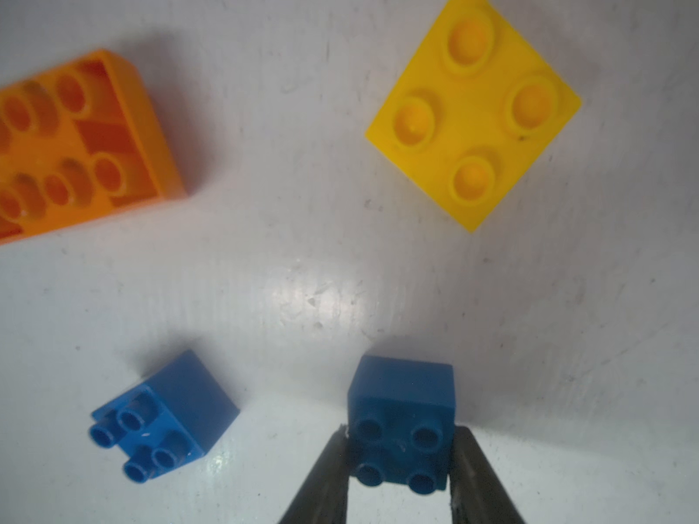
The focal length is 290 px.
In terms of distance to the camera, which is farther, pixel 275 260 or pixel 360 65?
pixel 275 260

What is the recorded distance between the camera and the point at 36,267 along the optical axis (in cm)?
11.5

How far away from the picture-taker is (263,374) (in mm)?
107

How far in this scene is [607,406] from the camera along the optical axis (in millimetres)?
82

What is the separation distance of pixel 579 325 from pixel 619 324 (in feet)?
0.03

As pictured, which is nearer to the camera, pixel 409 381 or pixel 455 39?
pixel 455 39

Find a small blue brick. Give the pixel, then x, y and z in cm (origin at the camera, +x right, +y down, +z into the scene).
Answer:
(399, 418), at (1.4, 4.0, 7.9)

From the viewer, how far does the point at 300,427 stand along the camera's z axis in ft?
0.36

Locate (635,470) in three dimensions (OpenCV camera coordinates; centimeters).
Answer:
(9.3, 6.3, 8.5)

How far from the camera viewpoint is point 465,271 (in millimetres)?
81

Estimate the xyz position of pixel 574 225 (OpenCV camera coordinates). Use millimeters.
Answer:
(59, -9, 71)

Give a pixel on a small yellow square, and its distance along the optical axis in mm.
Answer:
(472, 113), 60 mm

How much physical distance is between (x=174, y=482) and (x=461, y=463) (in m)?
0.13

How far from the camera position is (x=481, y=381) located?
89mm

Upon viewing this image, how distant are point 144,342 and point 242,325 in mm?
41

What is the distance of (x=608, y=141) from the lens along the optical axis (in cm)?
6.5

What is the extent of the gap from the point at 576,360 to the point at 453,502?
0.171ft

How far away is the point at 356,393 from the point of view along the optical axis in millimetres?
82

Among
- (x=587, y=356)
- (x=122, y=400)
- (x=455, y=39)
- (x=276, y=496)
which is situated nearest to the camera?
(x=455, y=39)
